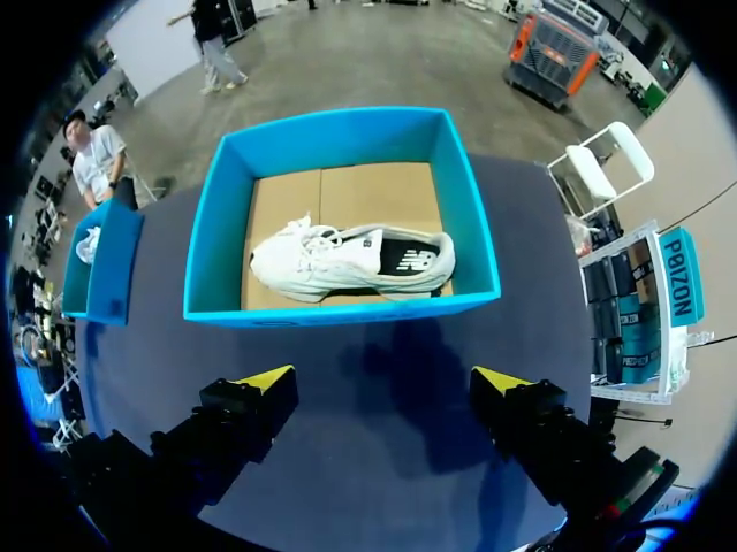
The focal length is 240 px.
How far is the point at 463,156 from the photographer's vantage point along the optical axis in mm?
280

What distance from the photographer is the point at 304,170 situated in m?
0.42

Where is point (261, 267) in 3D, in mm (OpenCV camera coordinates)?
(-173, -22, 312)

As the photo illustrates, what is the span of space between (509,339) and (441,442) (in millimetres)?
205

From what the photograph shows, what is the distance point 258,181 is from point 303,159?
11.1 cm

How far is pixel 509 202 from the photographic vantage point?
0.43m

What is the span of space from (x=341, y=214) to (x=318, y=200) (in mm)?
53

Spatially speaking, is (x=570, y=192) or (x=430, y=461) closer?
(x=430, y=461)

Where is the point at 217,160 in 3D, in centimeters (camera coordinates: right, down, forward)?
(-25.8, -18.9, 27.2)

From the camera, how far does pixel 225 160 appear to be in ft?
0.96

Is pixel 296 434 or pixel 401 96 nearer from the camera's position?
pixel 296 434

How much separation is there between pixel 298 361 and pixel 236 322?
0.13m

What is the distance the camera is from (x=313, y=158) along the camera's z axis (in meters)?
0.39

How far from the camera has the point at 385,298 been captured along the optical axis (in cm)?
36.8

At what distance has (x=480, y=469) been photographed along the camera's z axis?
308 mm

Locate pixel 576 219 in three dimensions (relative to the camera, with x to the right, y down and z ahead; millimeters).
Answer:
(1164, -388, 1095)

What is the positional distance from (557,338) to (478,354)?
0.18 m

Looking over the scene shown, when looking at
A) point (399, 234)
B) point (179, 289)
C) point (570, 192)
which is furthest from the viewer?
point (570, 192)

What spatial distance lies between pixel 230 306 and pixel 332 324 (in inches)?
6.68

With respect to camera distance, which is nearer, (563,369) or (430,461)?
(430,461)

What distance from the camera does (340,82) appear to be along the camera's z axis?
1597mm

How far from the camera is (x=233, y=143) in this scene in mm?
298

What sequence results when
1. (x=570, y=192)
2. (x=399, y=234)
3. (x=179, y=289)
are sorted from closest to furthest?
(x=399, y=234) → (x=179, y=289) → (x=570, y=192)
